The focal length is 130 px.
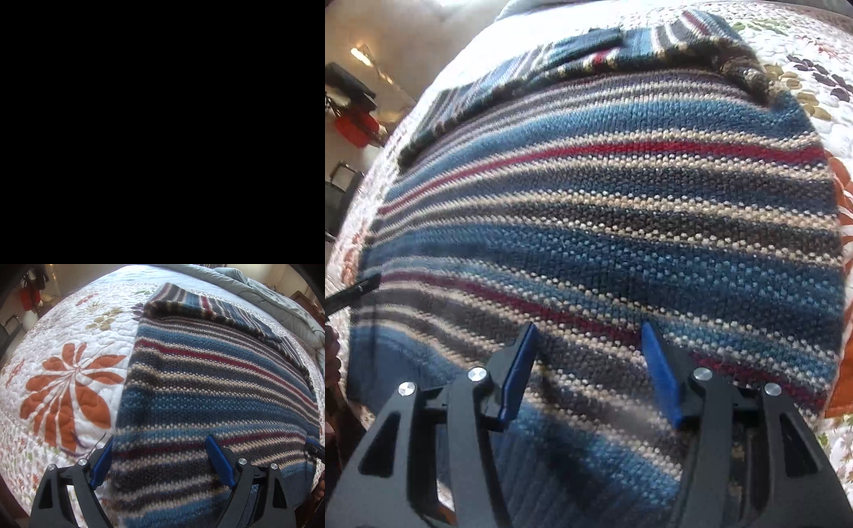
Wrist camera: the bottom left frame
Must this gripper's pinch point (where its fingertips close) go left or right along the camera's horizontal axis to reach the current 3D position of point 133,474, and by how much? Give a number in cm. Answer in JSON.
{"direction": "left", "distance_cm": 2.3}

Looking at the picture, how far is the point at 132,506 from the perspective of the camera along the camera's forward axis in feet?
0.252

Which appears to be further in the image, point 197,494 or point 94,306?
point 94,306

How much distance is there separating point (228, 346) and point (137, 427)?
179 mm

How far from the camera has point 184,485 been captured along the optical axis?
0.090 metres

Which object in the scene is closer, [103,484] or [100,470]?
[100,470]

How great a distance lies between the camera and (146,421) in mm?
107

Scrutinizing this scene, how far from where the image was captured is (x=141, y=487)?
0.283 feet

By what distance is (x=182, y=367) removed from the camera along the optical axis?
0.135 metres

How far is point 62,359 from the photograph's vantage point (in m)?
0.130

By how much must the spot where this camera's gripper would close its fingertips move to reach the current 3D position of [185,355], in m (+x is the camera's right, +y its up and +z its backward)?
(0.028, 0.091, -0.013)

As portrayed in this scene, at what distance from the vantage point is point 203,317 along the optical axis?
0.187 meters

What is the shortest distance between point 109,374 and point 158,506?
0.466 feet

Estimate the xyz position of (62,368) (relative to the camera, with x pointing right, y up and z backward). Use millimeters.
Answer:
(-135, 45, -124)

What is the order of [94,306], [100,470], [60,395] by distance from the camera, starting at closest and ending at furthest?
[100,470] → [60,395] → [94,306]

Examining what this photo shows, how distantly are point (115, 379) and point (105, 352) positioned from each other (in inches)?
1.82

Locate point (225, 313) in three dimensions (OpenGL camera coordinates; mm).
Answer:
(137, 192, -194)

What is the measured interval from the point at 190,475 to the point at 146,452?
44 millimetres

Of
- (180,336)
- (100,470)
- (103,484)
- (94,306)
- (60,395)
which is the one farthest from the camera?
(94,306)

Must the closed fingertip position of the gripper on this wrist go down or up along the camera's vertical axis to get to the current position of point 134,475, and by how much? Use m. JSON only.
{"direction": "down", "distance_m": 0.025}

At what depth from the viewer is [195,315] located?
0.611 feet

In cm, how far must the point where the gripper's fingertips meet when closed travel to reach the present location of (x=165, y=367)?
7.2

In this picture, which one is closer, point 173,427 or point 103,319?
point 173,427

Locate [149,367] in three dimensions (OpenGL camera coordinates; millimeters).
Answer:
(-12, 36, -125)

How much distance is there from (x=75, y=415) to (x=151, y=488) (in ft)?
0.336

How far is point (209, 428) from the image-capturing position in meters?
0.112
